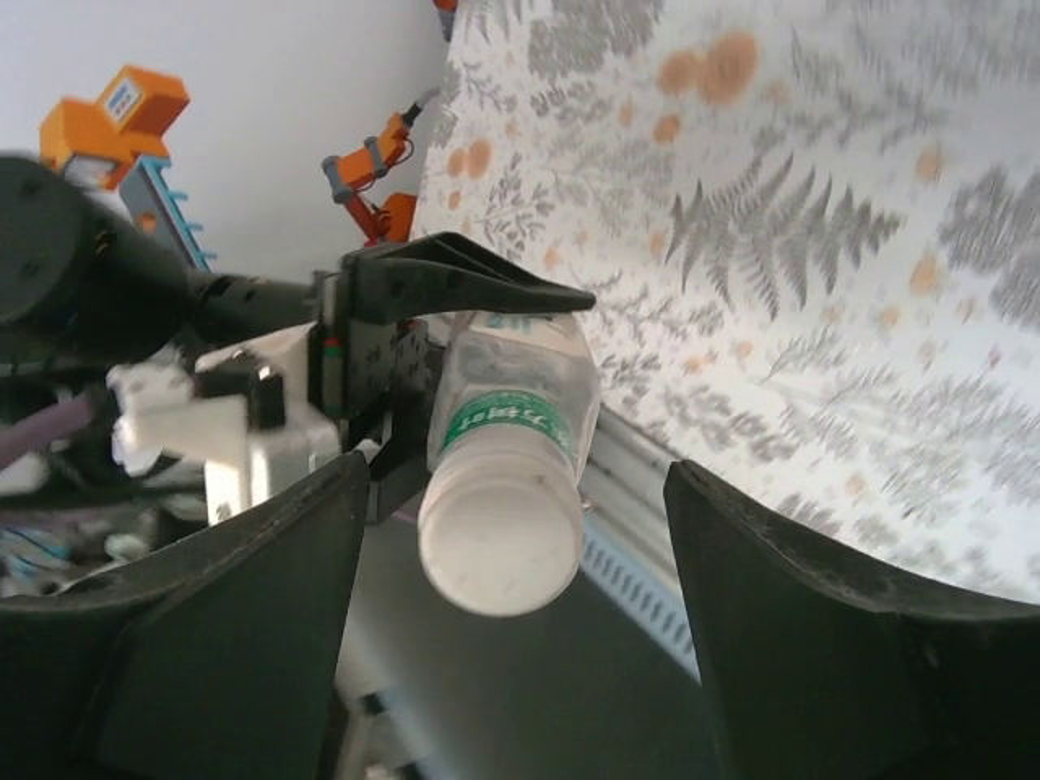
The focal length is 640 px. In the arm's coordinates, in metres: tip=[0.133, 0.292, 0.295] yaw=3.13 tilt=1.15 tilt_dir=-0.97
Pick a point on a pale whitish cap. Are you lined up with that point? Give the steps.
Pale whitish cap: at (499, 537)
Going straight down, the gripper lands at: (515, 469)
Offset right in the image: about -0.004 m
Offset up in the image: about -0.016 m
Image right, in the arm's axes = (cos(yaw), sin(yaw)) = (cos(3.13), sin(3.13)) = (-1.000, 0.012)
Image up, in the arm's axes = (-sin(yaw), cos(yaw)) = (-0.012, -1.000)
Move = offset right * image right + offset up * image up = -0.004 * (-1.000, 0.012) + (-0.016) * (-0.012, -1.000) = (0.004, 0.016) m
Goal = tip + move = (0.133, 0.292) + (0.004, 0.016) = (0.137, 0.308) m
Length of the move = sqrt(0.004^2 + 0.016^2) = 0.016 m
Lined up (within 0.02 m)? 0.016 < 0.02, so yes
